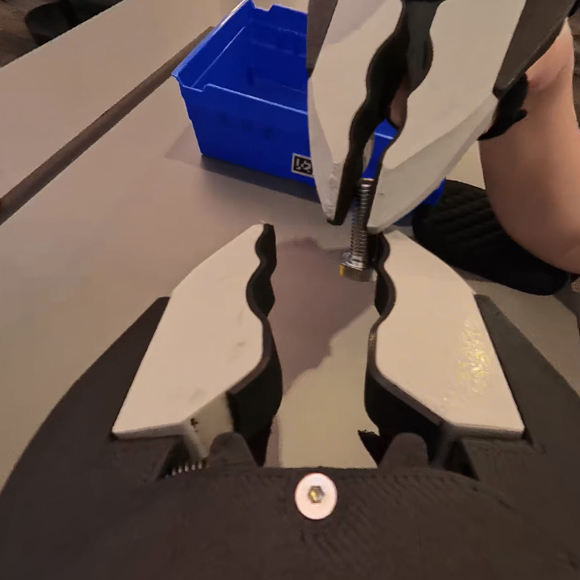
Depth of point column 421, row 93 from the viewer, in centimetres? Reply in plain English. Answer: Seen from the camera, point column 421, row 93 lies at a depth of 10.2 centimetres.
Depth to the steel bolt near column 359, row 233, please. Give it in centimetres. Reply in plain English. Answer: Along the camera's viewing axis, the steel bolt near column 359, row 233 is 12.3 centimetres out.
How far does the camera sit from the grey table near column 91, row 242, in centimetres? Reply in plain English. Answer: From the lens, the grey table near column 91, row 242 is about 35.5 centimetres away.
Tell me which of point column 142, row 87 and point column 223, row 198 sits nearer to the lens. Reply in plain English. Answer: Between point column 142, row 87 and point column 223, row 198, the one closer to the camera is point column 223, row 198.
